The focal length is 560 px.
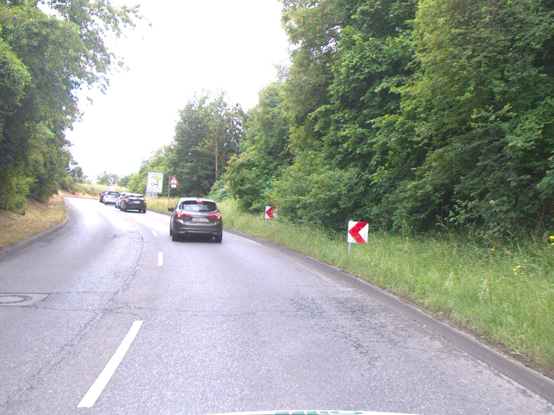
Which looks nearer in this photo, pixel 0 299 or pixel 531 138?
pixel 0 299

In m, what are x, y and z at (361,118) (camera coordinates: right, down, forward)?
(2.79, -2.80, 18.37)

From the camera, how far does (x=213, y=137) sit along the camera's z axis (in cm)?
6627

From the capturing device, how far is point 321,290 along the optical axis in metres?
10.2

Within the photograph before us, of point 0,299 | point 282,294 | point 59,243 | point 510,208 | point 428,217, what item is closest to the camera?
point 0,299

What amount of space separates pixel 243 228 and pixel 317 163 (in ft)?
20.6

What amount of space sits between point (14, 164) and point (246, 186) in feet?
46.1

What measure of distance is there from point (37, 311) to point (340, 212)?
1214cm

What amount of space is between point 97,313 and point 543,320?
5.59 m

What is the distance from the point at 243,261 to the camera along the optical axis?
14.2m

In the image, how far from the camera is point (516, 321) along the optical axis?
570 centimetres

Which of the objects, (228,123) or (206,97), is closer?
(206,97)

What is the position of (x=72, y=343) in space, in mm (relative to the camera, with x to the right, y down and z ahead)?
(-2228, 1408, 6144)

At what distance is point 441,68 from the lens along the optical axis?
11.2 metres

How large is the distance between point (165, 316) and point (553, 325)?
469 cm

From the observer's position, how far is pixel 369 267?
11.1 metres

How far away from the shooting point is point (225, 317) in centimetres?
748

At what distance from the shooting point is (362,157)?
1875 centimetres

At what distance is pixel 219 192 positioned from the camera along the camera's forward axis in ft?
180

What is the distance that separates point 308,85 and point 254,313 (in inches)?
567

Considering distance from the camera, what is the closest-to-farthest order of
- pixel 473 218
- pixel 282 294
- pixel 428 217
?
pixel 282 294 → pixel 473 218 → pixel 428 217

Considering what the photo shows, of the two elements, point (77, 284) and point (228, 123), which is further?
point (228, 123)

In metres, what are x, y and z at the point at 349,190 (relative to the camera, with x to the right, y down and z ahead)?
(2.26, -0.52, 17.46)
